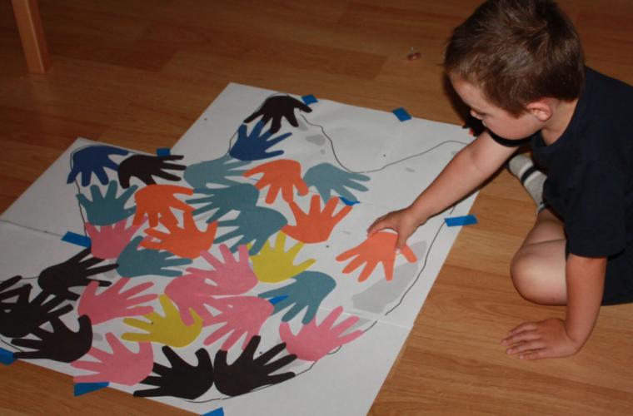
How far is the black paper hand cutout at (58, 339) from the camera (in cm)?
118.7
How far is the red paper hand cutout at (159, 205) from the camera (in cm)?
140.3
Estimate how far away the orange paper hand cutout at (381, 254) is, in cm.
129.1
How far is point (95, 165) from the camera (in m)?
1.491
